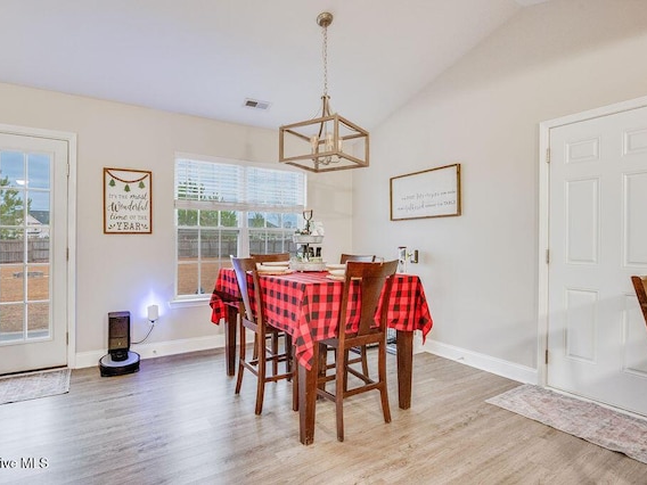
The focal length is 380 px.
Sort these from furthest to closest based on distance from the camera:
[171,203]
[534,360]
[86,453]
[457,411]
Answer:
1. [171,203]
2. [534,360]
3. [457,411]
4. [86,453]

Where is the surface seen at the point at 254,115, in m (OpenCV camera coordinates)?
(-0.76, -1.38, 4.10)

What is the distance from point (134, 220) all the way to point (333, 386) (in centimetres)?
243

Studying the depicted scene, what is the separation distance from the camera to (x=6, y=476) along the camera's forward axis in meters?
1.80

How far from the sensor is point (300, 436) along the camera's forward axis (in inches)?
86.9

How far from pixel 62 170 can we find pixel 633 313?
15.2ft

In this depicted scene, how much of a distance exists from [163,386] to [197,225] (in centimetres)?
170

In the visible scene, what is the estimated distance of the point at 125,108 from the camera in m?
3.57

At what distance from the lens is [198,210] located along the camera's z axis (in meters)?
4.01

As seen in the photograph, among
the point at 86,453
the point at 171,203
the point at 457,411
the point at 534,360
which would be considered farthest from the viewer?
the point at 171,203

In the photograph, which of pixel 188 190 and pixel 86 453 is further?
pixel 188 190

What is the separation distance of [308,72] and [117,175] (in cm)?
206

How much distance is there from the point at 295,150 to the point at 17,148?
9.16 ft

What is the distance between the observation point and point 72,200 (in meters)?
3.33

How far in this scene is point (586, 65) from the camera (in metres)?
2.88

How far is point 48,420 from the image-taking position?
2.35 m

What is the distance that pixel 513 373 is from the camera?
3286mm

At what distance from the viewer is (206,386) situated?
2968mm

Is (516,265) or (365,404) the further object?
(516,265)

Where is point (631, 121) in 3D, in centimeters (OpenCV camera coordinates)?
(207, -82, 265)

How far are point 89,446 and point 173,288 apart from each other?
192 cm

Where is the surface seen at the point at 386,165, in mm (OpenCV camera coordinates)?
(744, -915, 4545)
